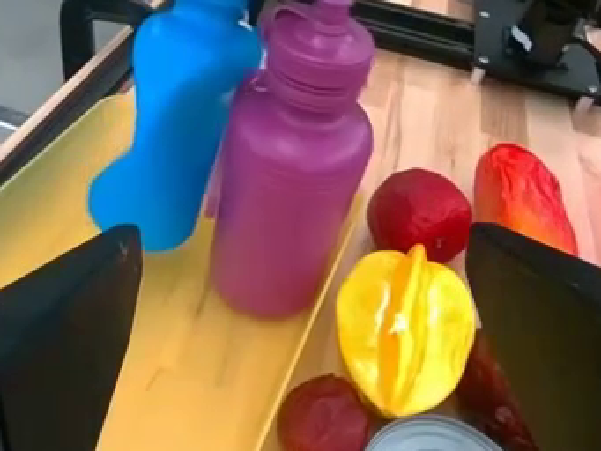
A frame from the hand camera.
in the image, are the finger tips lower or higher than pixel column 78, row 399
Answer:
higher
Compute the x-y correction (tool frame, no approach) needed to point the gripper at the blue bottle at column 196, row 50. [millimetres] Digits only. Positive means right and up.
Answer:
[-41, 7]
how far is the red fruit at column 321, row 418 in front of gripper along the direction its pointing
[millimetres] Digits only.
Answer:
113
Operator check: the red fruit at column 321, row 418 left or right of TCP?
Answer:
right
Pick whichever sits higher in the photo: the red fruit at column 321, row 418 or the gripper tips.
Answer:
the gripper tips
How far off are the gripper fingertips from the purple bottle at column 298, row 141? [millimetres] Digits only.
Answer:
158
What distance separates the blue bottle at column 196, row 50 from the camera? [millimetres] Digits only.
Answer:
270
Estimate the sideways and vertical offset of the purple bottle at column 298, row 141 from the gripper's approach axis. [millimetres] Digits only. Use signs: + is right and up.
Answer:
[7, -32]
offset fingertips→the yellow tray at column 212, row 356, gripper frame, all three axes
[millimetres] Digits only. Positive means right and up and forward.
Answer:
[-38, -166, 168]
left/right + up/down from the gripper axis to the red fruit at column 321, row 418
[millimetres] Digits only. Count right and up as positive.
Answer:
[18, -156]
